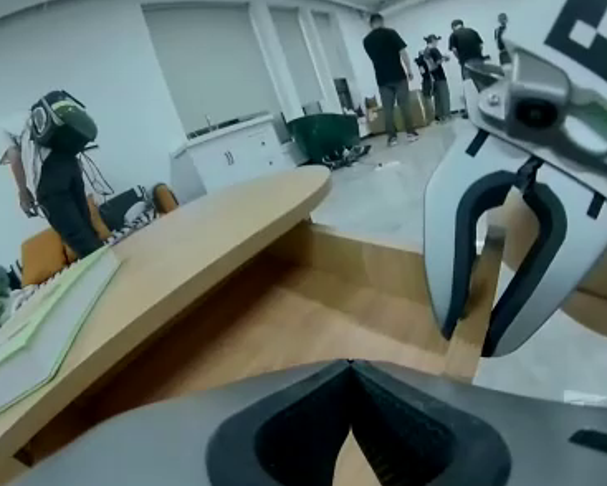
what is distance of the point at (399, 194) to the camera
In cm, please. 155 centimetres
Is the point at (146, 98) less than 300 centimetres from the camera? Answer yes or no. Yes
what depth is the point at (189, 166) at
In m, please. 2.11 metres
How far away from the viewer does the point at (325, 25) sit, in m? 3.68 metres
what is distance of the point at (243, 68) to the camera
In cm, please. 287 centimetres
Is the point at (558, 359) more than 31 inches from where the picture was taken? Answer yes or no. No
